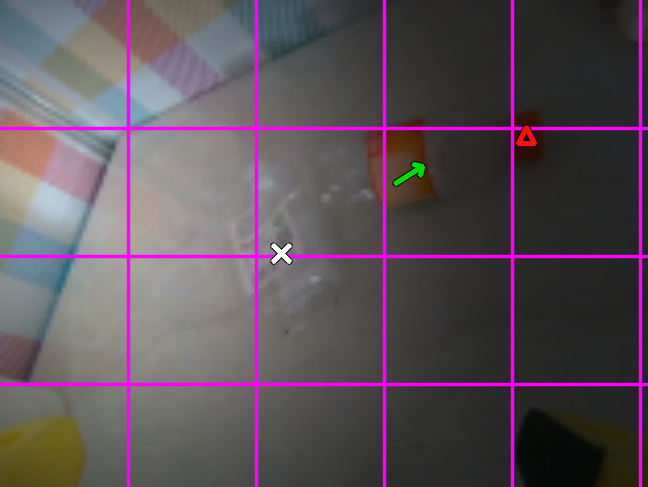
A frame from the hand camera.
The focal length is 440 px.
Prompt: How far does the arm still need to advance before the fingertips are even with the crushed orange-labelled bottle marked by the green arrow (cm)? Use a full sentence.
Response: Along where the gripper points, the separation between its tips and the crushed orange-labelled bottle marked by the green arrow is 23.3 centimeters.

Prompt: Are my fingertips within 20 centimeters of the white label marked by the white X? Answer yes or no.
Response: No.

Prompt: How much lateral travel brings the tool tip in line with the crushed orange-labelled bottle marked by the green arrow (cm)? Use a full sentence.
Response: The off-center distance of the crushed orange-labelled bottle marked by the green arrow from the gripper centerline is 8.5 centimeters to the right.

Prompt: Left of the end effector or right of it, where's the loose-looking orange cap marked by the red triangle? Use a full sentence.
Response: To bring the tool in line with the loose-looking orange cap marked by the red triangle, nudge it right.

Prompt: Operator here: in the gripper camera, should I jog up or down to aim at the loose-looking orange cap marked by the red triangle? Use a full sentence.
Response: In the camera picture, the jaws need to travel toward the loose-looking orange cap marked by the red triangle by going up.

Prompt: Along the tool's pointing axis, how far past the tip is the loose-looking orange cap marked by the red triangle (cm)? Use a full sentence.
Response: Moving straight along its axis, the tool tip reaches the level of the loose-looking orange cap marked by the red triangle after 22.0 centimeters.

